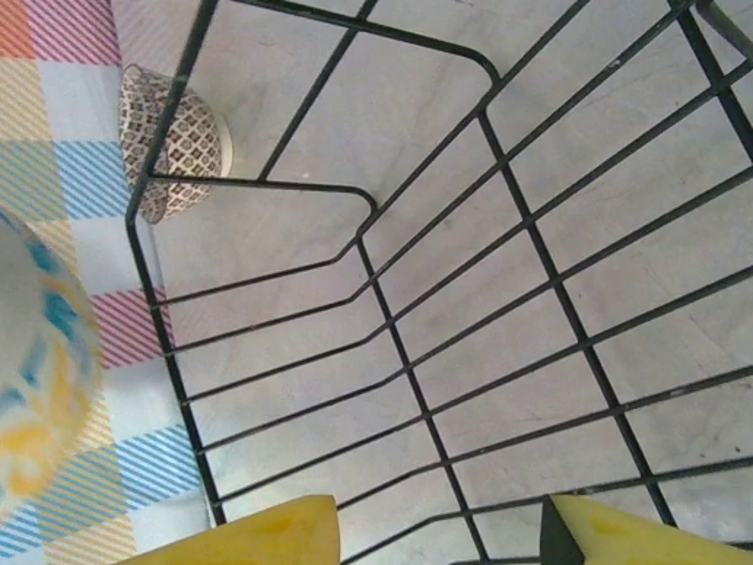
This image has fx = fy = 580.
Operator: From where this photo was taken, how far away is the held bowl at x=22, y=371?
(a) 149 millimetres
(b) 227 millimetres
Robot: a
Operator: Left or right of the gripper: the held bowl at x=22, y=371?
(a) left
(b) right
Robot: a
